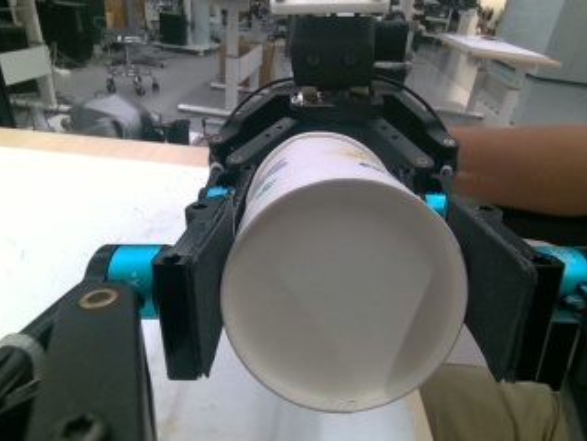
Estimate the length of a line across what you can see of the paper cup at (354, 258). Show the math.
Real size: about 5.0 cm
Edge pixels: (250, 370), (415, 195)
Size in the image = sqrt((415 - 250)^2 + (370 - 195)^2) = 241 px
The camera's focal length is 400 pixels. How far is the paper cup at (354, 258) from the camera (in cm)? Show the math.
Distance from the camera = focal length * real size / size in the image = 400 * 5.0 / 241 = 8.3 cm
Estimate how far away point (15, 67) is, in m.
2.035
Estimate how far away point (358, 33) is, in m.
0.188
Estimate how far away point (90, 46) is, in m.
3.818
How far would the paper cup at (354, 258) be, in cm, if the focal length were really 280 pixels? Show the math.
Distance from the camera = focal length * real size / size in the image = 280 * 5.0 / 241 = 5.8 cm
